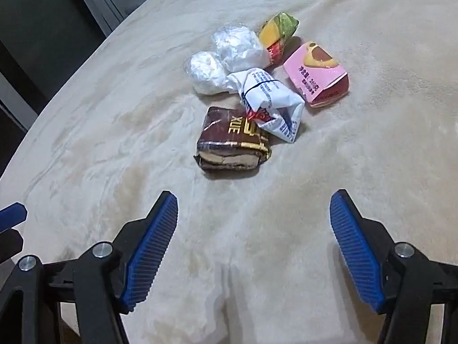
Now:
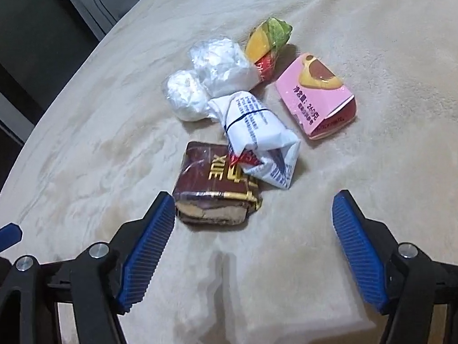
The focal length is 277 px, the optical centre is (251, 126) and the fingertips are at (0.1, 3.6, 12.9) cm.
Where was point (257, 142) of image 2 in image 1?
[271, 100]
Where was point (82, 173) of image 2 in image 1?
[100, 141]
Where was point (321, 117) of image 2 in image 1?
[320, 88]
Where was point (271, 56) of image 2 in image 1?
[280, 43]
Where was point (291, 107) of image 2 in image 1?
[296, 83]
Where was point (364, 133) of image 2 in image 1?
[354, 104]
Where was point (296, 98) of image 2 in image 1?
[300, 75]
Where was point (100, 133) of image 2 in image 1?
[119, 108]
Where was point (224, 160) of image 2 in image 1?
[241, 120]
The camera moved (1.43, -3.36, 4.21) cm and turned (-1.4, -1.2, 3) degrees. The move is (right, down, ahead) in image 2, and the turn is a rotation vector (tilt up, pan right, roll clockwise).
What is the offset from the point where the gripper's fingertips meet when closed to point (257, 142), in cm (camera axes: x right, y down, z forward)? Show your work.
Match in image 1: (271, 100)
Lens distortion: small
With the camera's turn undone = (271, 100) rotated by (1.4, 1.2, -3) degrees = (275, 92)
Parallax in y = 92 − 142 = -50 px
Pixels from centre = 92 − 126 = -34 px
Depth = (focal length × move down − pixels from centre × move ahead) / parallax = (277 × (-3.36) − (-34) × 4.21) / (-50) = (-930.72 − (-143.14)) / (-50) = -787.58 / (-50) = 15.8 cm
Right of the camera = (x − centre x) × depth / focal length = (257 − 251) × 15.8 / 277 = 0.3 cm
Down from the camera = (y − centre y) × depth / focal length = (142 − 126) × 15.8 / 277 = 0.9 cm
From the fingertips = (right, down, depth) − fingertips = (0.3, 0.9, 15.8) − (0.1, 3.6, 12.9) = (0.2, -2.7, 2.9) cm
Between the fingers? no
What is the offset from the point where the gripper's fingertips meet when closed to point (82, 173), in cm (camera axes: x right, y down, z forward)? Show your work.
Match in image 1: (100, 141)
Lens distortion: too large to triangulate
Depth by eye ≈ 27.5 cm
Right of the camera ≈ -19.6 cm
Down from the camera ≈ 5.4 cm
From the fingertips = (right, down, depth) − fingertips = (-19.6, 5.4, 27.5) − (0.1, 3.6, 12.9) = (-19.7, 1.8, 14.6) cm
Between the fingers? no
